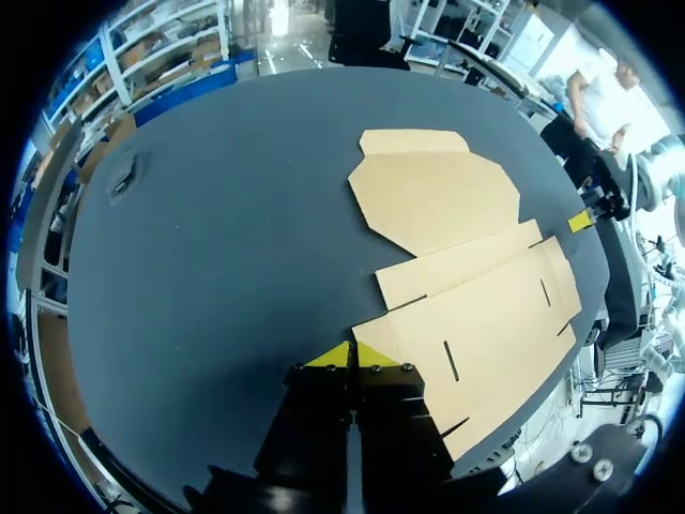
The camera is separated from the spot at pixel (446,121) by 32.2 cm.
The spot at pixel (528,201) sits deeper in the scene than the spot at pixel (307,214), by 7.4 cm.
The image puts the spot at pixel (459,356) at a depth of 19.4 cm.
The vector from the spot at pixel (492,272) to the spot at pixel (269,246) has a length of 24.8 cm.
The direct distance between the spot at pixel (459,356) and the spot at pixel (446,121) works out to 37.8 cm.
The spot at pixel (492,272) lies at roughly 23.1 cm from the camera.
